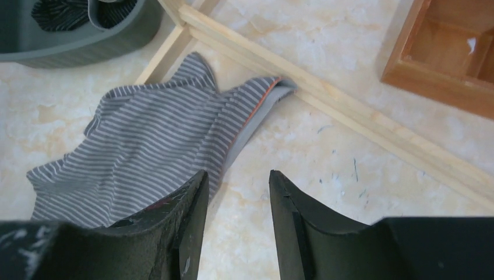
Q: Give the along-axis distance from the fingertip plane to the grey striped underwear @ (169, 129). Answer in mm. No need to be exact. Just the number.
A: 115
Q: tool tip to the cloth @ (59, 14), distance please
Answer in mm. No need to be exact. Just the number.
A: 389
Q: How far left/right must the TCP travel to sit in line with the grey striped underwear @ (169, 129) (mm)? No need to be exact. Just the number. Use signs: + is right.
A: -84
